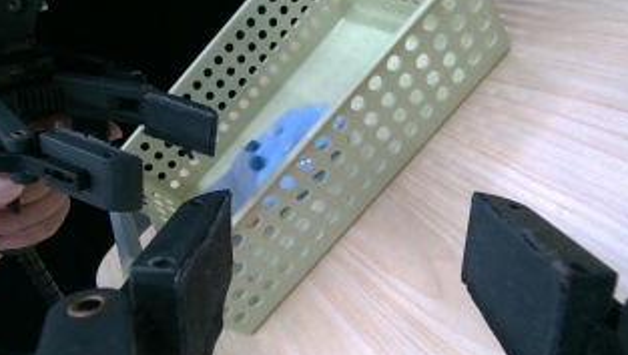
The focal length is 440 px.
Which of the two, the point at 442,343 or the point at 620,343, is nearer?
the point at 620,343

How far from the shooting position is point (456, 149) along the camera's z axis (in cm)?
27.8

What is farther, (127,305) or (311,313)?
(311,313)

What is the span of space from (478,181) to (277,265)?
132 millimetres

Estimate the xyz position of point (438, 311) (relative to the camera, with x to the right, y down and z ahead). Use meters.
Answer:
(0.066, 0.072, 0.231)

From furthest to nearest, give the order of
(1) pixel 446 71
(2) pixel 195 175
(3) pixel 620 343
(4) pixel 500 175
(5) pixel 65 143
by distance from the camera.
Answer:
(2) pixel 195 175 → (1) pixel 446 71 → (4) pixel 500 175 → (5) pixel 65 143 → (3) pixel 620 343

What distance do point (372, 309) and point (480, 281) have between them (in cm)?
17.1

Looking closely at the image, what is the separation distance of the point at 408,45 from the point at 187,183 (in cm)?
26.7

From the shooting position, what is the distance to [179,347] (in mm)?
67

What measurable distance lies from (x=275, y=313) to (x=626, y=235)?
0.679 feet

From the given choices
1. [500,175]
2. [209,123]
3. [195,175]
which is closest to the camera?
[209,123]

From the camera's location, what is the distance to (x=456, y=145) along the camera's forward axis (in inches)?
11.02

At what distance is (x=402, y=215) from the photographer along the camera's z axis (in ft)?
0.911

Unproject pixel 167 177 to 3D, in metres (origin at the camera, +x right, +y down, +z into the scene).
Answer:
(-0.143, 0.000, 0.422)

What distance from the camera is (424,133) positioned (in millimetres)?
288

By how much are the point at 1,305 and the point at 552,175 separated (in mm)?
1349

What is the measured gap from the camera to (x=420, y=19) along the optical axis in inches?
9.26

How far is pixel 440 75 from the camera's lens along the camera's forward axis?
0.269 m

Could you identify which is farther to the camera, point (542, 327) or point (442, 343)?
point (442, 343)

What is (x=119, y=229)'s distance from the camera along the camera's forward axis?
0.326 m

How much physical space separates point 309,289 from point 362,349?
59 mm

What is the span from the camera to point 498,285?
0.087 metres

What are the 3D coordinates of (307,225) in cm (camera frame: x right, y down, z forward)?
(-0.4, 3.0, 27.3)
